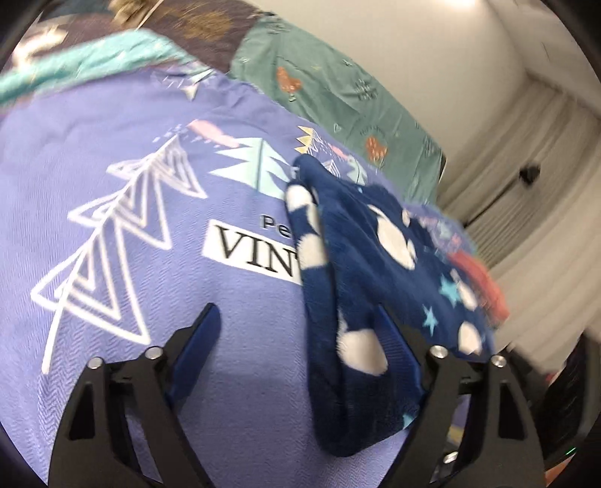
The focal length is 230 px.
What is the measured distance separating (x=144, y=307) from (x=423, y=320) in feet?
0.607

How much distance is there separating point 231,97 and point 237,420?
62.2 centimetres

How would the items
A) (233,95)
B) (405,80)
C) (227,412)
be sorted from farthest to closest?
(405,80) > (233,95) > (227,412)

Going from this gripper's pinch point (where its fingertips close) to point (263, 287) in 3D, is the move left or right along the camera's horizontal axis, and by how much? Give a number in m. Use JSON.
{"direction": "left", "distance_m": 0.022}

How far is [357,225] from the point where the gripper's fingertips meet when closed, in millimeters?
76

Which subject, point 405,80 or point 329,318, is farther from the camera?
point 405,80

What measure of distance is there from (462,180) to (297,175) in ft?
5.795

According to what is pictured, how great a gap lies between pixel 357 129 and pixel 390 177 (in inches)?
13.04

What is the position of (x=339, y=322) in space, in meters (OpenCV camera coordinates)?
(0.024, 0.044, 0.126)

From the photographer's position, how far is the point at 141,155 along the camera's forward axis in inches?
6.61

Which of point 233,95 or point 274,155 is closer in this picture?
point 274,155

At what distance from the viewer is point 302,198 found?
0.205 meters

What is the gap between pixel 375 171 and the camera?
892mm

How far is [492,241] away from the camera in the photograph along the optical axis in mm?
1093

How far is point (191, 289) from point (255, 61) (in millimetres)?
1069

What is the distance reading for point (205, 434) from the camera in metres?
0.069

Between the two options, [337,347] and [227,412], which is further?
[337,347]

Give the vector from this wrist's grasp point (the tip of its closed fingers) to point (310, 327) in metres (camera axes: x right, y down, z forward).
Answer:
(0.008, 0.016, 0.008)

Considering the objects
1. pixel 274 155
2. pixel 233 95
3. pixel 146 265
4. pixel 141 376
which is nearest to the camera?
pixel 141 376

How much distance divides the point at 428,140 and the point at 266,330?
5.079 ft

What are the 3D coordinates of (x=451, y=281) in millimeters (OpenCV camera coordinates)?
(220, 52, 277)

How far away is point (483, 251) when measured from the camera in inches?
44.48

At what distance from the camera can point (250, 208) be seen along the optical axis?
192 mm

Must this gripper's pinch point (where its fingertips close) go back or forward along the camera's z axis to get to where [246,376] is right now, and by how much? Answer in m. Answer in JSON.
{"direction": "back", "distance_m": 0.030}

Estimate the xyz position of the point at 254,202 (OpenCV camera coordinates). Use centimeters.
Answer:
(-3.8, -3.8, 20.0)

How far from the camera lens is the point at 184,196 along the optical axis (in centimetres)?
15.9

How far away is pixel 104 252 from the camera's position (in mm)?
91
